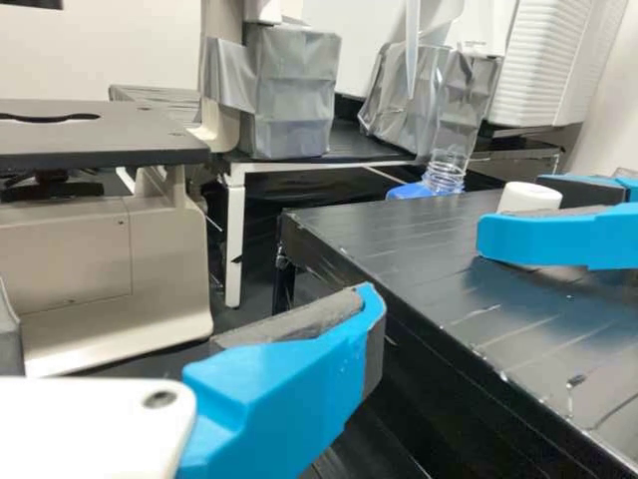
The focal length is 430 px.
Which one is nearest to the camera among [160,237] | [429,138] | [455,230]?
[455,230]

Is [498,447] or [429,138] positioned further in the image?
[429,138]

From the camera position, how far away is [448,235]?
28.8 centimetres

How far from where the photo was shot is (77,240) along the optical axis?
32.8 centimetres

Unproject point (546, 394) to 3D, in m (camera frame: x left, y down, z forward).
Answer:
(-0.079, 0.054, 0.153)

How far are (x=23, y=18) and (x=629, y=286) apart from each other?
973 mm

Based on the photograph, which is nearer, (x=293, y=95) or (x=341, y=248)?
(x=341, y=248)

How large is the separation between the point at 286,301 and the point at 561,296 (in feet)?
0.584

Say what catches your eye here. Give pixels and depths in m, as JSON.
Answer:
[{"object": "white cap", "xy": [528, 196], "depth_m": 0.311}]

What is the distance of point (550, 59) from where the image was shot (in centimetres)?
52.5

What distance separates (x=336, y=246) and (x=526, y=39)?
40.9 cm

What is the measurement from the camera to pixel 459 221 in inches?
12.44

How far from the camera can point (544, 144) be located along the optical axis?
0.702m

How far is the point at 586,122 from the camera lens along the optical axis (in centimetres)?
73.1

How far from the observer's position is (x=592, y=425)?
0.464ft

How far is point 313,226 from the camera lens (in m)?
0.275

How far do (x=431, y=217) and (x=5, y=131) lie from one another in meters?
0.298

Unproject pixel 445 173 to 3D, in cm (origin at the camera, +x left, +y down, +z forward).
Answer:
(-11.5, -6.1, 39.9)
